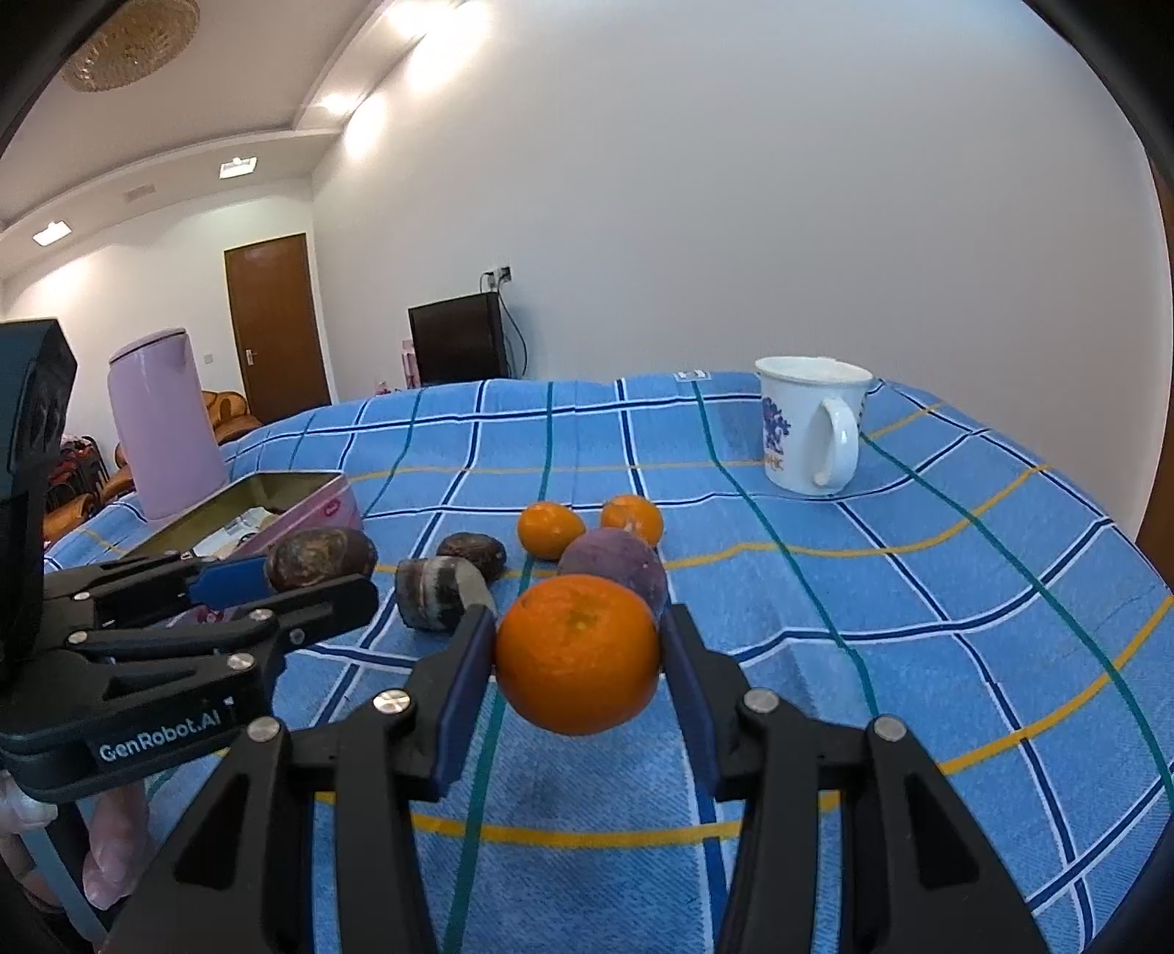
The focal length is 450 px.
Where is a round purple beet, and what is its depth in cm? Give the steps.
Location: (613, 555)
Endpoints: (571, 543), (667, 585)
Apparent span = √((667 − 571)² + (585 − 543)²) = 105 px
Physical span ≈ 4.7 cm
Distance from the camera = focal length × physical span / apparent span = 450 × 4.7 / 105 = 20.1 cm
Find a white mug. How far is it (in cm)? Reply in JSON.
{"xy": [813, 398], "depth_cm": 28.2}
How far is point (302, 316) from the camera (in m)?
3.637
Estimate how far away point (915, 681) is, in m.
0.140
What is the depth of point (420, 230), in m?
2.145
